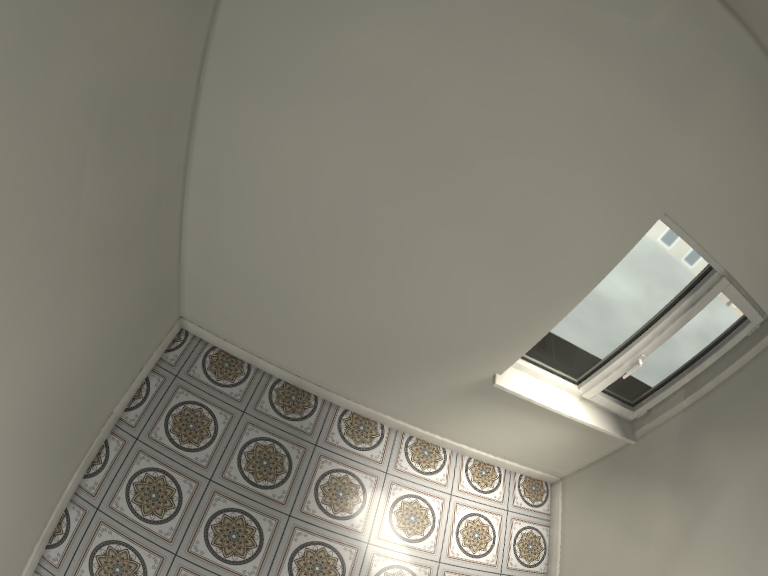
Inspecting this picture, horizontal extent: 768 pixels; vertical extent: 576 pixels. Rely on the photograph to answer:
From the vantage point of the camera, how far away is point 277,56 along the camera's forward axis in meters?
1.08

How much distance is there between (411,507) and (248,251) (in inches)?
65.14

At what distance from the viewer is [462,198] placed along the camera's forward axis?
127.9cm

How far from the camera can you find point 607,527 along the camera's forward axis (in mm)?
1763

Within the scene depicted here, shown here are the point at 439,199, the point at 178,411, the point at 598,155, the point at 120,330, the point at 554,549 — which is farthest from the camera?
the point at 554,549

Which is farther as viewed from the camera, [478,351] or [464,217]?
[478,351]

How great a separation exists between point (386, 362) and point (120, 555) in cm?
167.5

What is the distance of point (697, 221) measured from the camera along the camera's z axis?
107.4 cm

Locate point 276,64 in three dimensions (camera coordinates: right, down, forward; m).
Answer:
(-0.350, -0.729, 1.099)

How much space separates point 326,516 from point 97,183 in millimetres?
1838

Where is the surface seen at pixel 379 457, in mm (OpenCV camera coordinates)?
(-27, 999, 2159)

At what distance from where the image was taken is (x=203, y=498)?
1609 mm

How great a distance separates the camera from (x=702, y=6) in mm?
645

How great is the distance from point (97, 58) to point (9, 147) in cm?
30.9

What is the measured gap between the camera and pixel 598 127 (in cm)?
100.1

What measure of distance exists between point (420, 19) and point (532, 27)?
319 mm

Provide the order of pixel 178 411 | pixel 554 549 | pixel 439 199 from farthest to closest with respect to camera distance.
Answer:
1. pixel 554 549
2. pixel 178 411
3. pixel 439 199

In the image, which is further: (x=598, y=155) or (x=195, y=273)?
(x=195, y=273)

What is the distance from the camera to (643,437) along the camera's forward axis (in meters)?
1.89

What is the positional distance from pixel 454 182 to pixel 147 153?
1.05m

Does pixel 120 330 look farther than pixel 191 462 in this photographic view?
No

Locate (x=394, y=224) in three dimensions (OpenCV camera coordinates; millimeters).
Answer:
(38, -231, 1408)

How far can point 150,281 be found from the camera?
156.0cm
